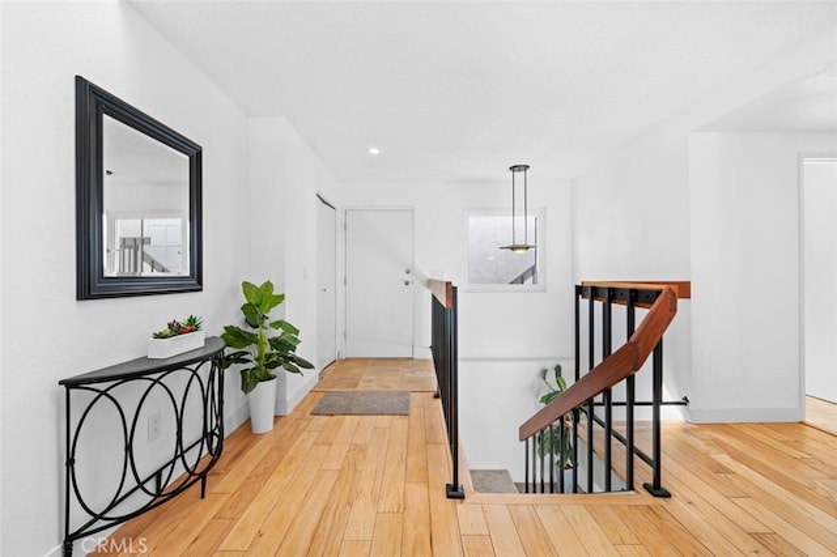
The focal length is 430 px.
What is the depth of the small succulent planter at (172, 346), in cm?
193.8
